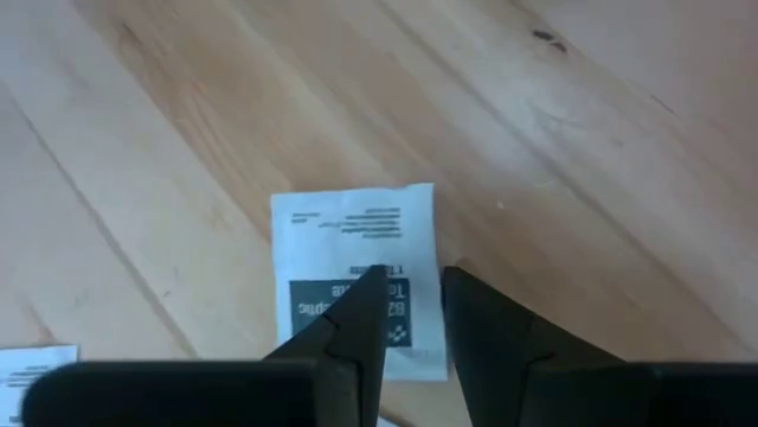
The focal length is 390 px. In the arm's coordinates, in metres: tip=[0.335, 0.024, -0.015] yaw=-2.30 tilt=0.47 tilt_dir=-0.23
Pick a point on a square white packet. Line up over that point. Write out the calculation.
Square white packet: at (346, 230)
Where the gripper would land: (416, 278)
Error right in the image: about -0.021 m
Error up in the image: about 0.012 m
Image right, in the arm's axes = (cos(yaw), sin(yaw)) = (cos(-2.30), sin(-2.30)) = (-0.666, -0.746)
Image up, in the arm's axes = (-sin(yaw), cos(yaw)) = (0.746, -0.666)
Move = error right * image right + error up * image up = -0.021 * (-0.666, -0.746) + 0.012 * (0.746, -0.666) = (0.023, 0.008) m
New position = tip + move = (0.335, 0.024) + (0.023, 0.008) = (0.358, 0.032) m
Length of the move = sqrt(0.023^2 + 0.008^2) = 0.024 m
Lined up to begin with (within 0.02 m)? 0.024 >= 0.02, so no
